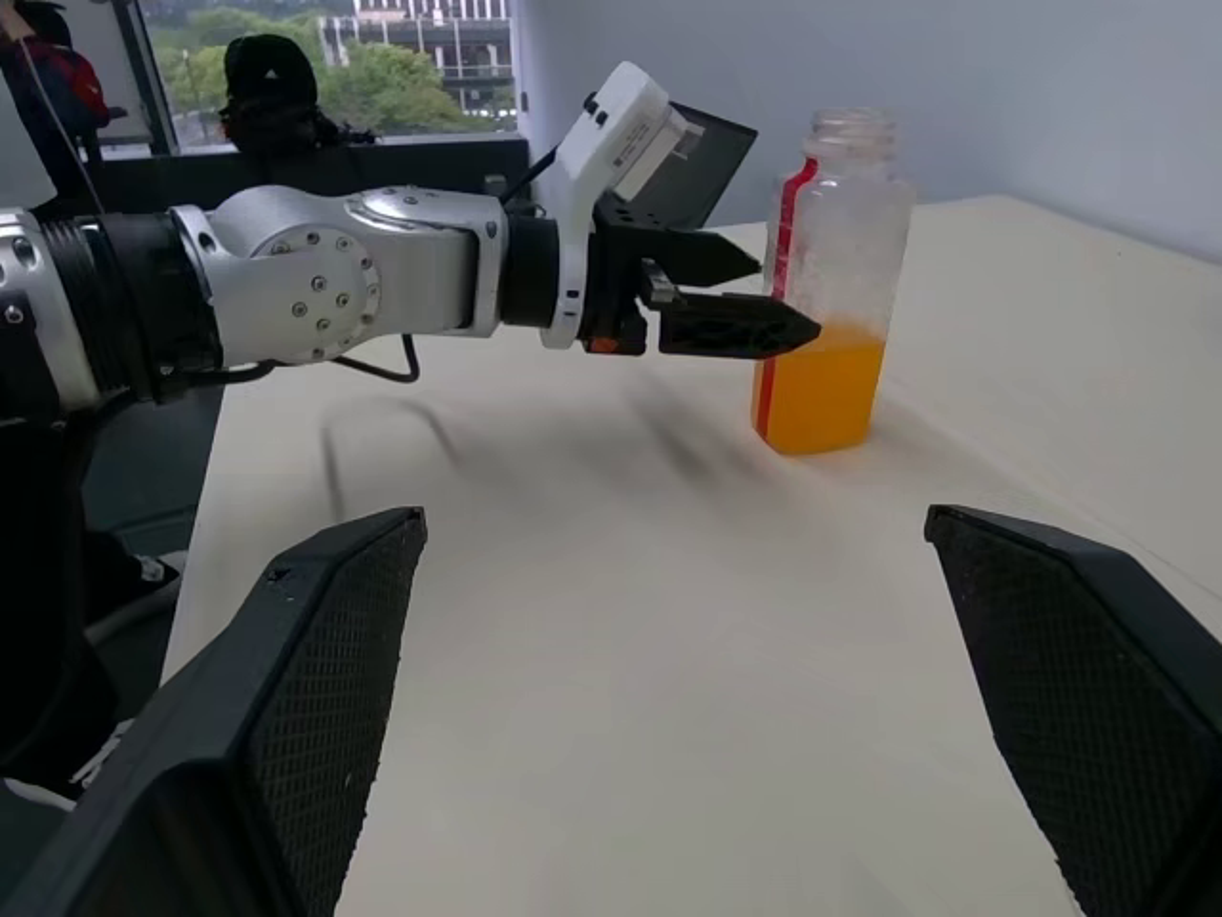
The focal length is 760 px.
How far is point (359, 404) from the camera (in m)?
0.435
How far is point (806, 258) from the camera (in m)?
0.330
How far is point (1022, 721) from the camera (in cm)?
8.1
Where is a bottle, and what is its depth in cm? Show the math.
Position in the image: (837, 234)
Endpoints: (796, 453), (861, 110)
Apparent size = sqrt((861 - 796)^2 + (453 - 110)^2) = 349 px
Real size ≈ 16.1 cm
Depth = focal length * real size / apparent size = 760 * 16.1 / 349 = 35.1 cm
